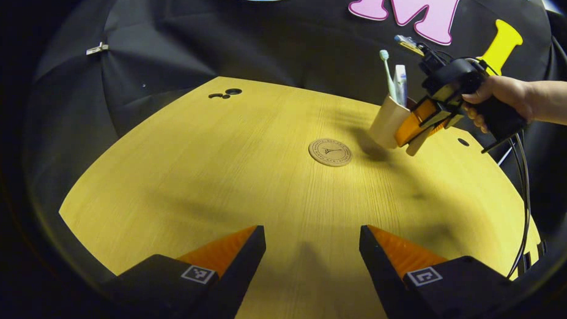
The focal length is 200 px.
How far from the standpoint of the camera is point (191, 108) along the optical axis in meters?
0.465

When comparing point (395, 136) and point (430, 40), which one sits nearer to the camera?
point (395, 136)

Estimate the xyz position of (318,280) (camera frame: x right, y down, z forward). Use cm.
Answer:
(3.3, 16.0, 18.4)

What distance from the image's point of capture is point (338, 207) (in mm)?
273

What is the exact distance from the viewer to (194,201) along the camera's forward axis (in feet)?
0.843

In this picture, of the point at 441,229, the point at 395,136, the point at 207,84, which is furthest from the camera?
the point at 207,84

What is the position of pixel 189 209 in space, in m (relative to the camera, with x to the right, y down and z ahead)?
(-0.134, 0.080, 0.245)

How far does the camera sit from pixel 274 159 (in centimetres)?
34.9

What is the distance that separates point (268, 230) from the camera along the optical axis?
0.236m

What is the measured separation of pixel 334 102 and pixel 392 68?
0.244m

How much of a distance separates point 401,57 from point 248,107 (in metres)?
0.512

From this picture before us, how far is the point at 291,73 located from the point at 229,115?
0.998 ft

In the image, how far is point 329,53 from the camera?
1.708 feet

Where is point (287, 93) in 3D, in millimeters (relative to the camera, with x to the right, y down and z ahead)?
(7, -241, 606)

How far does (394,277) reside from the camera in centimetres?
7.2

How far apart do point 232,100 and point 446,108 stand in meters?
0.520

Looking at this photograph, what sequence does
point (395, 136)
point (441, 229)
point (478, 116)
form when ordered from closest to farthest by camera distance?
point (478, 116) → point (441, 229) → point (395, 136)

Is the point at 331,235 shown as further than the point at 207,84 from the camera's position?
No

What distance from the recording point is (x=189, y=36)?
506 millimetres

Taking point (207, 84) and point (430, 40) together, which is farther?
point (207, 84)

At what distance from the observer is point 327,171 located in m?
0.336

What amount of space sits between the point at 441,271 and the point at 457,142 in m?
0.663

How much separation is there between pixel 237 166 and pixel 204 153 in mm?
72
